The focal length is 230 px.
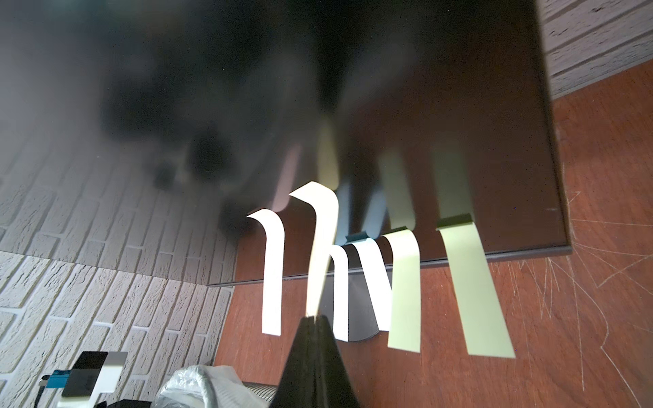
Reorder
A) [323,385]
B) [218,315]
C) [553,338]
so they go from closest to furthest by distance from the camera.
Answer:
[323,385], [553,338], [218,315]

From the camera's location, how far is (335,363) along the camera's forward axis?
0.227ft

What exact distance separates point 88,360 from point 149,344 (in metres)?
0.540

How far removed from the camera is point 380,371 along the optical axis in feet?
1.199

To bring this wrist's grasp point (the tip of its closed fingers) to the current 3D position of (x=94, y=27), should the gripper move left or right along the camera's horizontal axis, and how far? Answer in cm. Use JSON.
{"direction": "left", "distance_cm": 5.1}

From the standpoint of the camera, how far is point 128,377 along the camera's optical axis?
0.648 m

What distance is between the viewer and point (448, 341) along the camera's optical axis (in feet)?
1.039

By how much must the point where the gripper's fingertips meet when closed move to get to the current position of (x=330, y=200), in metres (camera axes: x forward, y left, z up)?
(0.030, -0.007, 0.051)

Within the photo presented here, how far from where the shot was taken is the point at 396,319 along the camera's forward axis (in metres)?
0.139

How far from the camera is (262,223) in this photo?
0.527ft

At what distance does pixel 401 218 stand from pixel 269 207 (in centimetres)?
8.1

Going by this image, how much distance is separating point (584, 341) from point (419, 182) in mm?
301

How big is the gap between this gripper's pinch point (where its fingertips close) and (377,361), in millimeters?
356

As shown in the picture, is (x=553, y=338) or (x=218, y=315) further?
(x=218, y=315)

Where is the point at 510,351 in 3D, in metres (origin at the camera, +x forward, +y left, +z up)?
(0.111, -0.094, -0.068)

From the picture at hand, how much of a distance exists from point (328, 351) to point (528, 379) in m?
0.323

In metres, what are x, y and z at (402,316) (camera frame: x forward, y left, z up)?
(0.138, -0.052, -0.065)

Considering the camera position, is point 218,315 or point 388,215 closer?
point 388,215

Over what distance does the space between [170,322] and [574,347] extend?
0.911 m

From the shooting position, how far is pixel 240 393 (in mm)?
242

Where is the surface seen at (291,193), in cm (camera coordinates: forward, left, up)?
(12.3, 1.3, 0.4)

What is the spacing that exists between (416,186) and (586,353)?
11.81 inches

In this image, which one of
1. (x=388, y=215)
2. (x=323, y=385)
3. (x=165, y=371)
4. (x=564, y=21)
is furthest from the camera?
(x=165, y=371)

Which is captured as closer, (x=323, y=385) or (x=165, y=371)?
(x=323, y=385)

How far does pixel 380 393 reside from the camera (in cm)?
35.2

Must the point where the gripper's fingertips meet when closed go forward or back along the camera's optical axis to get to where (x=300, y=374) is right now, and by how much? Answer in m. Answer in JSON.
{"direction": "back", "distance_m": 0.029}

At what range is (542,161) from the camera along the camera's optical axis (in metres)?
0.082
